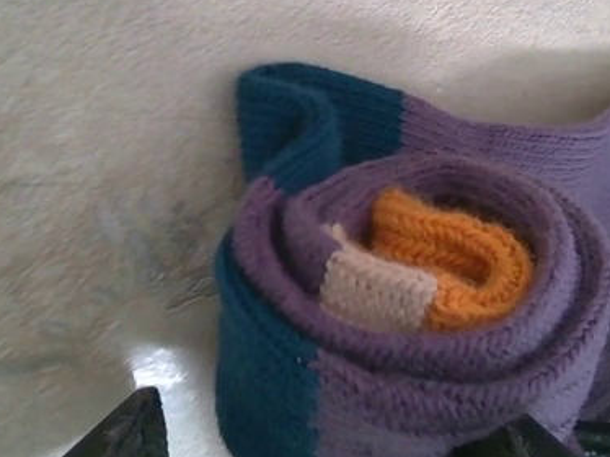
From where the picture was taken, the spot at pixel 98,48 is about 3.4 inches away.
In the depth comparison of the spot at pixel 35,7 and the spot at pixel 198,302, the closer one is the spot at pixel 35,7.
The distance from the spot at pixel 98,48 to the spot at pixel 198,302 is 1.7 inches.
